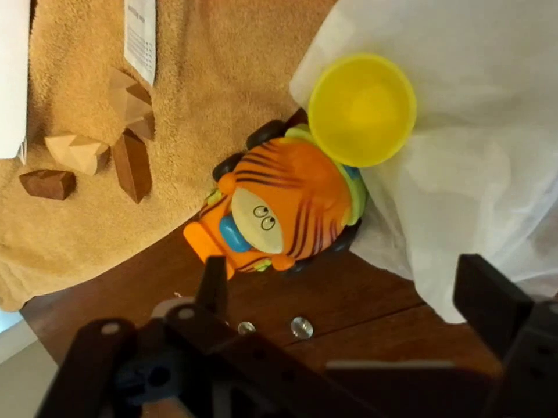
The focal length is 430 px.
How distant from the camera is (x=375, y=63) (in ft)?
0.73

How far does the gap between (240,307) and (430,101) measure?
0.840 ft

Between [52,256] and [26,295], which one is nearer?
[52,256]

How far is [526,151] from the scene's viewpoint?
0.706ft

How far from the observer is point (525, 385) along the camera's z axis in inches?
3.19

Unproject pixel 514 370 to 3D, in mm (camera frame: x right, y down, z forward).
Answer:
(47, 32, 87)

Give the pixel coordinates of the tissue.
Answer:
[492, 145]

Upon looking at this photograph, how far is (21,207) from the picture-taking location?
0.53 metres

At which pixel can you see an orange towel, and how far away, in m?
[214, 69], 0.304 m

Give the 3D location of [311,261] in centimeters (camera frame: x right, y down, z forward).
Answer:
(2.4, 4.0, 32.2)

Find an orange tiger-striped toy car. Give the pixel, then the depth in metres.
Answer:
(289, 200), 0.253 metres

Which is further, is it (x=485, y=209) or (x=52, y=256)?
(x=52, y=256)

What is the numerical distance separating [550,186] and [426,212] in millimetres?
57

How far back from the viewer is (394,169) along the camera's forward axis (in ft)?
0.81

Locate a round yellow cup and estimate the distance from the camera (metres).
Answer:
(361,111), 0.238 metres

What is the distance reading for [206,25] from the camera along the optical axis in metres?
0.29

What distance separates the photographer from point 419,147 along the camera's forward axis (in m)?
0.24

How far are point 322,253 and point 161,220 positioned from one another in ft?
0.58

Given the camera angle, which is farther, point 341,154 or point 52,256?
point 52,256

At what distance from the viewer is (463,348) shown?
29.8 cm

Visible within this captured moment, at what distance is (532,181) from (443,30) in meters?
0.09
